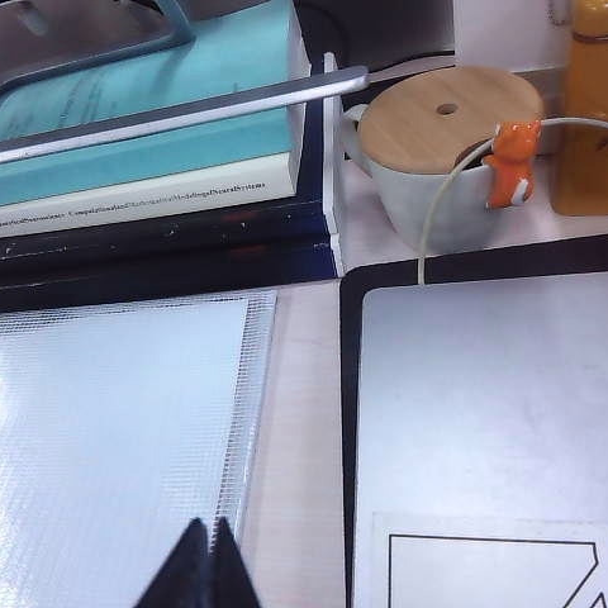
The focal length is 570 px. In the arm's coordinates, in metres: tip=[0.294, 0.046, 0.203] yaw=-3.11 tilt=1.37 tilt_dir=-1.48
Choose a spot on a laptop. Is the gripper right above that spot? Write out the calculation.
Laptop: at (508, 432)
Where the gripper would land: below the image
Offset right in the image ≈ 0.076 m
Offset up in the image ≈ 0.106 m
Image right, in the arm's axes = (cos(yaw), sin(yaw)) = (cos(-3.11), sin(-3.11)) = (-1.000, -0.032)
Image up, in the arm's axes = (-sin(yaw), cos(yaw)) = (0.032, -1.000)
Move = offset right × image right + offset up × image up = 0.076 × (-1.000, -0.032) + 0.106 × (0.032, -1.000) = (-0.073, -0.108) m
Target = tip + move = (0.294, 0.046) + (-0.073, -0.108) = (0.221, -0.062) m
Length of the move = √((-0.073)² + (-0.108)²) = 0.130 m
Lined up (within 0.02 m)? 0.130 ≥ 0.02, so no
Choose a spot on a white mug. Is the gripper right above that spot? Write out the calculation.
White mug: at (413, 203)
Where the gripper would land: below the image
Offset right in the image ≈ 0.060 m
Offset up in the image ≈ 0.244 m
Image right, in the arm's axes = (cos(yaw), sin(yaw)) = (cos(-3.11), sin(-3.11)) = (-1.000, -0.032)
Image up, in the arm's axes = (-sin(yaw), cos(yaw)) = (0.032, -1.000)
Move = offset right × image right + offset up × image up = 0.060 × (-1.000, -0.032) + 0.244 × (0.032, -1.000) = (-0.052, -0.246) m
Target = tip + move = (0.294, 0.046) + (-0.052, -0.246) = (0.242, -0.200) m
Length of the move = √((-0.052)² + (-0.246)²) = 0.251 m
Lined up (within 0.02 m)? 0.251 ≥ 0.02, so no
